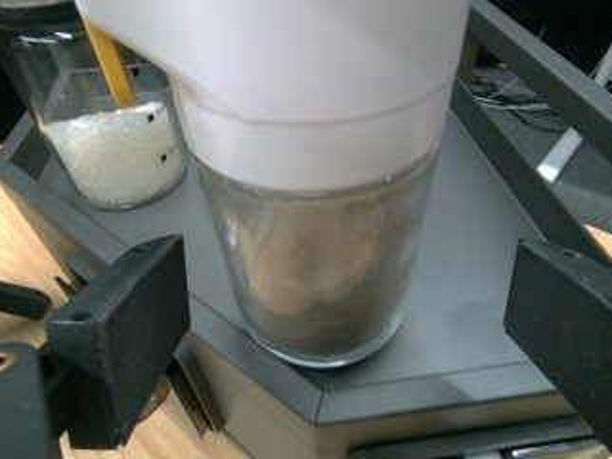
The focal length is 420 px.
The surface at (393, 268) or the surface at (73, 138), which one's closer?
A. the surface at (393, 268) B. the surface at (73, 138)
Answer:
A
Tell me the distance between the camera and the surface at (561, 312).
A. 30.3 centimetres B. 15.5 centimetres C. 59.4 centimetres D. 7.9 centimetres
Answer:
D
How far is the surface at (488, 303) from where the picture was taken?
A. 31.1 centimetres B. 57.6 centimetres C. 106.8 centimetres D. 16.8 centimetres
Answer:
D
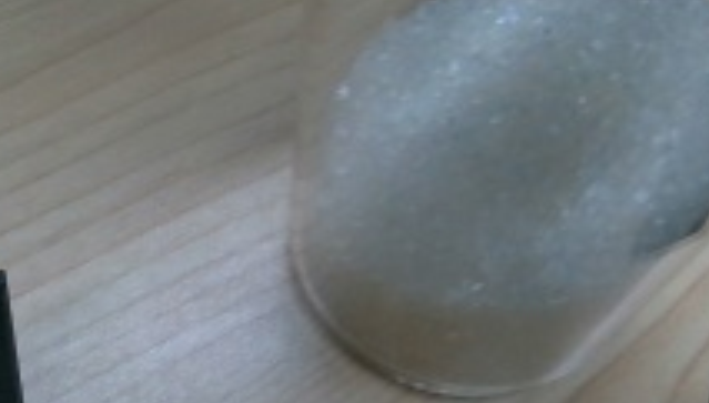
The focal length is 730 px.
The surface at (138, 61) or the surface at (54, 358), which one's closer?
A. the surface at (138, 61) B. the surface at (54, 358)
Answer:
B
Tell me the distance between the camera and the surface at (421, 314).
A. 13.8 centimetres B. 6.8 centimetres
Answer:
B
How far is the surface at (654, 361) from where the picture was taken?
A. 2.1 centimetres B. 8.5 centimetres C. 17.1 centimetres D. 4.2 centimetres
Answer:
B
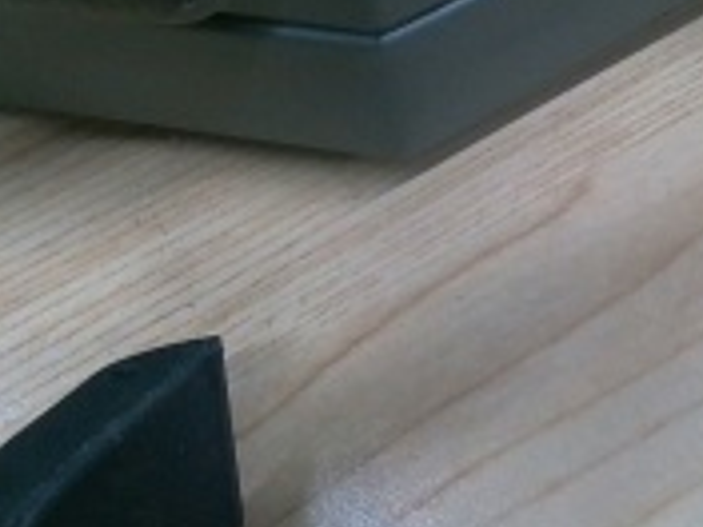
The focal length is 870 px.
Tell me the distance between the camera and the surface at (633, 153).
A. 9.6 centimetres B. 14.9 centimetres
Answer:
B
How far is the surface at (525, 113) from where the picture was taken?
A. 32.8 centimetres B. 7.7 centimetres C. 15.9 centimetres
Answer:
C
